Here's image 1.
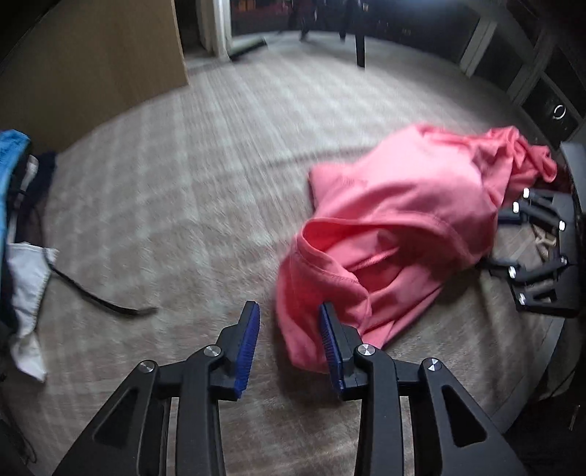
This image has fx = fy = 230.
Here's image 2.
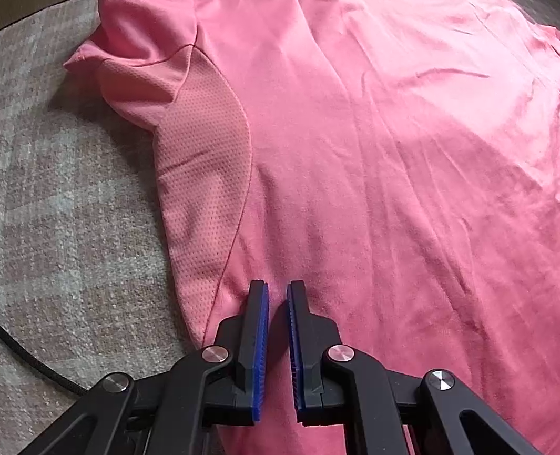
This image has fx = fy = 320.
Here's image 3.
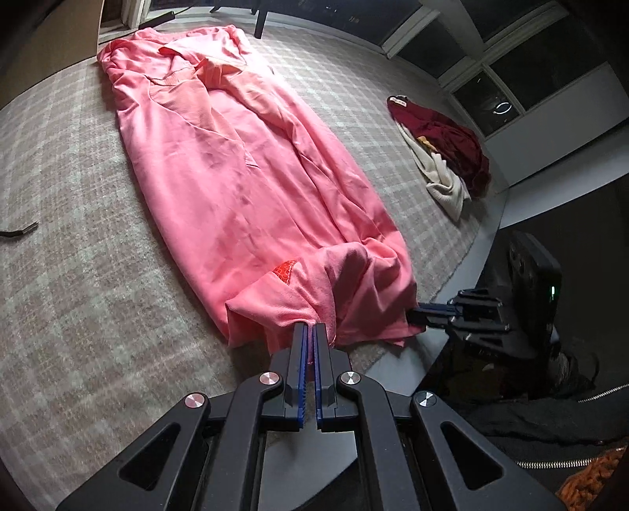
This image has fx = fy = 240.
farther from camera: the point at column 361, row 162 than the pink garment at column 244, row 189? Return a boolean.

True

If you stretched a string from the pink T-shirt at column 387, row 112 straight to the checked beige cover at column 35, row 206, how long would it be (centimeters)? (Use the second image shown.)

19.9 centimetres.

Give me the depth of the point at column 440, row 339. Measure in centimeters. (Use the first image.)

14.0 centimetres.

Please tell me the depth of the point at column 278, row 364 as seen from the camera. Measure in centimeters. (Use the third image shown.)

8.8 centimetres.

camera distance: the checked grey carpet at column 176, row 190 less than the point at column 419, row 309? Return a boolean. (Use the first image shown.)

False

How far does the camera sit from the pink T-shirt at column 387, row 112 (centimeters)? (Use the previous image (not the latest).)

16.5 centimetres.

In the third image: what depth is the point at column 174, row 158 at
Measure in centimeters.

15.8 centimetres.

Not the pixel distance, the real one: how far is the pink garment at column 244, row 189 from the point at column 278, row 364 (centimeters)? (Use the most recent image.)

14.3 centimetres.

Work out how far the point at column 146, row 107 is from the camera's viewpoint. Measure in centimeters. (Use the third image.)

15.3 centimetres.

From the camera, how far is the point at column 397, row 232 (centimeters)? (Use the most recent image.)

23.9 centimetres.

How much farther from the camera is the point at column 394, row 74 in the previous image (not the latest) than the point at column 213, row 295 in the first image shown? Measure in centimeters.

3.0 centimetres.

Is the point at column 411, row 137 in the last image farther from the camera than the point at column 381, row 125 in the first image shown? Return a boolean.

True

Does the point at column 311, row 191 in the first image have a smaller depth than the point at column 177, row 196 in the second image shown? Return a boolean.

False

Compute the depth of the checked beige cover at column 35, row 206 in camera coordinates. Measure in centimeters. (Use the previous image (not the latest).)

13.2 centimetres.

